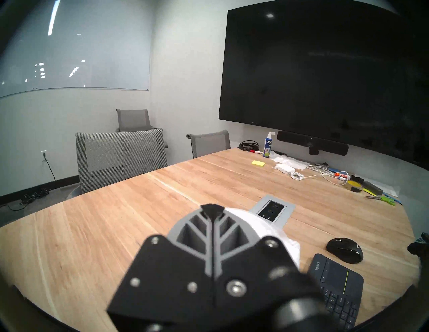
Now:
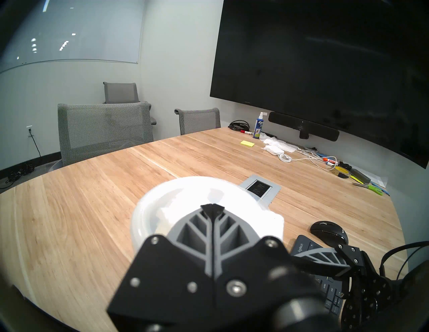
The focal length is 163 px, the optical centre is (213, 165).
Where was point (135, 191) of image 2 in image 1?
[155, 217]
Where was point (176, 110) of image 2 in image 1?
[187, 135]
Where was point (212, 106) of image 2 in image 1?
[221, 128]
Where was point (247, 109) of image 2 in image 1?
[255, 129]
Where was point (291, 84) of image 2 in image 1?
[296, 103]
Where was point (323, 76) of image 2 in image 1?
[327, 93]
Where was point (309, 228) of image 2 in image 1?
[325, 246]
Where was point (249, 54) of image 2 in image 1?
[254, 77]
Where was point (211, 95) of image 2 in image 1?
[220, 118]
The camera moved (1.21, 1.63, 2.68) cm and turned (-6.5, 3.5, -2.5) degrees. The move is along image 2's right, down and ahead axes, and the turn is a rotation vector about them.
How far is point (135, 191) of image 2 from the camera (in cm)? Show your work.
In image 1: (155, 217)
Lens distortion: small
Corrected for the turn = (155, 217) rotated by (6.5, -3.5, 2.5) degrees = (144, 195)
Disparity in x = 144 − 135 = 9 px, too small to triangulate
Depth by eye ≈ 44.7 cm
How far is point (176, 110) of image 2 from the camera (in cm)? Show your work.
In image 1: (187, 135)
Lens distortion: small
Corrected for the turn = (187, 135) rotated by (6.5, -3.5, 2.5) degrees = (178, 114)
Disparity in y = 114 − 110 = 4 px, too small to triangulate
Depth by eye ≈ 98.4 cm
